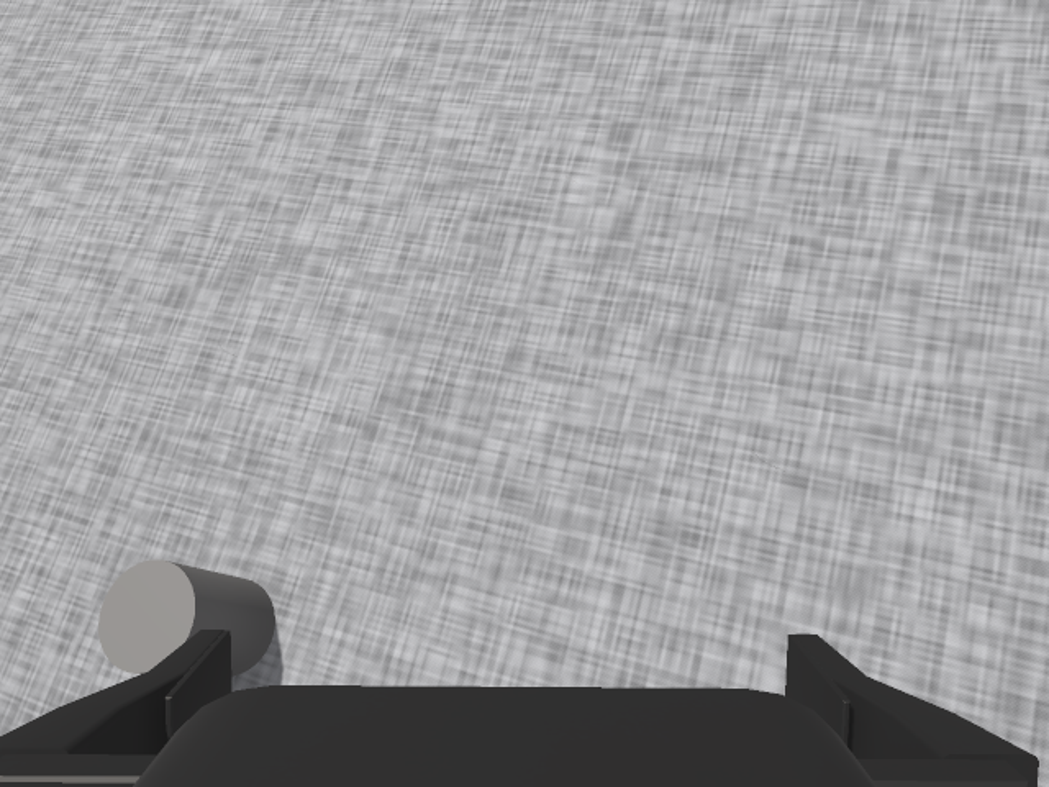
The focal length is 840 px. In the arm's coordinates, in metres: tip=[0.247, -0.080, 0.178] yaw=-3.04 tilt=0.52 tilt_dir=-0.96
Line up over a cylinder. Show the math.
Cylinder: pixel (179, 610)
Going straight down, the gripper lands at: (620, 680)
Offset right in the picture ≈ -0.138 m
Offset up in the picture ≈ 0.021 m
Picture right, in the arm's axes = (cos(yaw), sin(yaw)) = (cos(-3.04), sin(-3.04)) = (-0.995, -0.101)
Picture up, in the arm's axes = (-sin(yaw), cos(yaw)) = (0.101, -0.995)
Move = offset right × picture right + offset up × picture up = -0.138 × (-0.995, -0.101) + 0.021 × (0.101, -0.995) = (0.139, -0.007) m
Target = tip + move = (0.247, -0.080) + (0.139, -0.007) = (0.386, -0.087) m
Length of the move = √(0.139² + (-0.007)²) = 0.139 m
Lined up before the move (within 0.02 m)? 0.139 ≥ 0.02, so no
